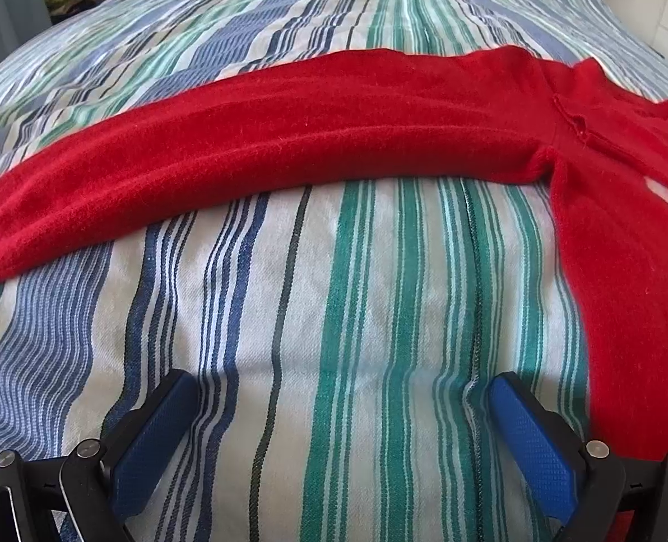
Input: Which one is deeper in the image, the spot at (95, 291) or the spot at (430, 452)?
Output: the spot at (95, 291)
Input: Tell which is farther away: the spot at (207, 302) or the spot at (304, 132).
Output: the spot at (304, 132)
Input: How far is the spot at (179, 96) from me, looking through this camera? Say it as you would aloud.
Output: one hundred fifty-eight millimetres
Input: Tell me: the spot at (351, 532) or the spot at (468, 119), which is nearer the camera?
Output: the spot at (351, 532)
